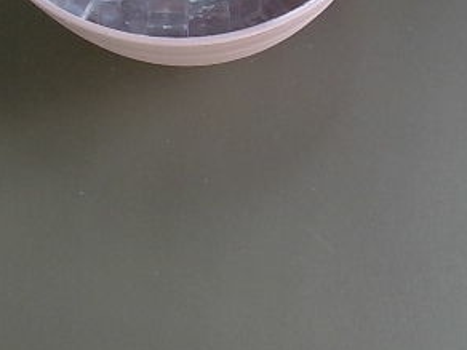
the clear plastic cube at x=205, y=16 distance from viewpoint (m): 0.34
